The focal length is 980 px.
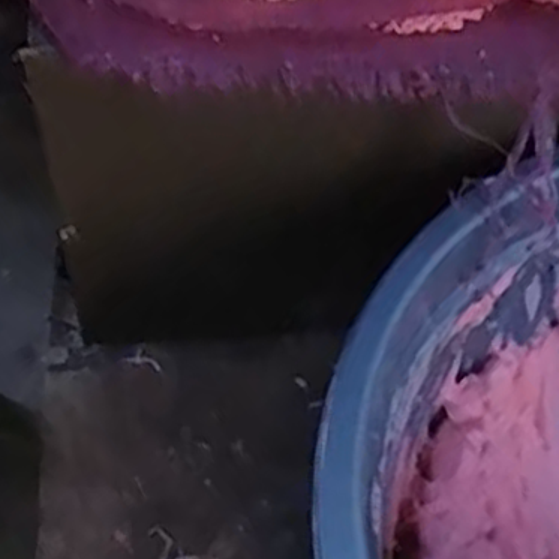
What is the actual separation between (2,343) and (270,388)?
1155mm

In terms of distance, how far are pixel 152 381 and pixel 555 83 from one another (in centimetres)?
29.4

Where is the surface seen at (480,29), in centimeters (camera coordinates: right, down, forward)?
(8.6, -10.7, 42.2)

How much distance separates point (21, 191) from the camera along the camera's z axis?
1469mm

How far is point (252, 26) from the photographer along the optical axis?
405 millimetres

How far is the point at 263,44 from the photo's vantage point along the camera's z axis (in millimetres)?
404

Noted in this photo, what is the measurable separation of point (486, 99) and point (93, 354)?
30.3 centimetres

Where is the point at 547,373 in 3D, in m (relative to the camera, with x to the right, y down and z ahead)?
(0.150, 0.053, 0.568)

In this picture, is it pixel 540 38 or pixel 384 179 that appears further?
pixel 384 179

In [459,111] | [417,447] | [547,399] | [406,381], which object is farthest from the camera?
[547,399]

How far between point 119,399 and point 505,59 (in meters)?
0.303

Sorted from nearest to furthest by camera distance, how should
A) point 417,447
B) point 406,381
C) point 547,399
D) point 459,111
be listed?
point 459,111
point 406,381
point 417,447
point 547,399

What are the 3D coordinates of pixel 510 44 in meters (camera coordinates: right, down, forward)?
(0.097, -0.099, 0.416)

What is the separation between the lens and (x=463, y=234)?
443 millimetres

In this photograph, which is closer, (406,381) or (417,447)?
(406,381)

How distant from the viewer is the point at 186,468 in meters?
0.561

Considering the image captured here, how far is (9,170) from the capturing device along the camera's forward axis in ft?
4.827

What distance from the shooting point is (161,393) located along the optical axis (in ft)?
1.898

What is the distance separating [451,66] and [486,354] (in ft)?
0.585

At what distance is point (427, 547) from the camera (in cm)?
47.4

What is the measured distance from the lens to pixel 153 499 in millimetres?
552
